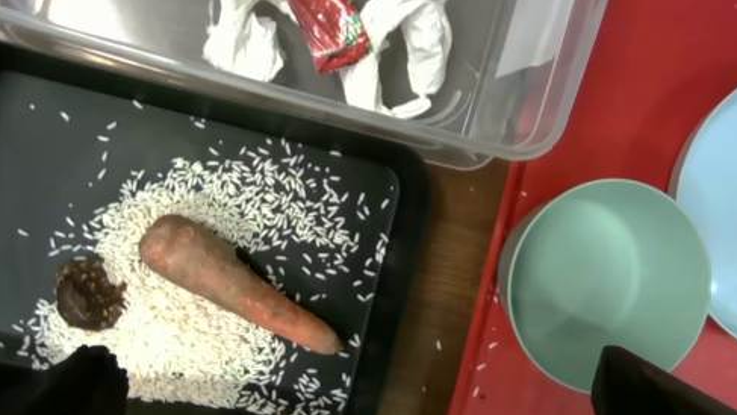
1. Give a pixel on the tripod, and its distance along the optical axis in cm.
This photo doesn't show any tripod.
2. Does the orange carrot stick lie beyond 60 cm of the camera? (yes/no)
No.
